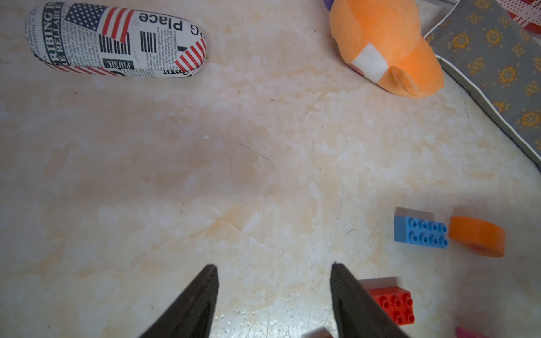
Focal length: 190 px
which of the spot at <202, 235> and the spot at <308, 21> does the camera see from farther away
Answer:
The spot at <308, 21>
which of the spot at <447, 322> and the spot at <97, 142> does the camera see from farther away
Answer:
The spot at <447, 322>
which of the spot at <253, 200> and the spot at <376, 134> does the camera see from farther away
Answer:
The spot at <376, 134>
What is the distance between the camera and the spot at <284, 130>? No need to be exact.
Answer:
25 centimeters
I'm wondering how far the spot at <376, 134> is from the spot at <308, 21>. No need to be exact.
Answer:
20 centimeters
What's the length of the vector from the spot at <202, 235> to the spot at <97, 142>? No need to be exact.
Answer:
15 centimeters
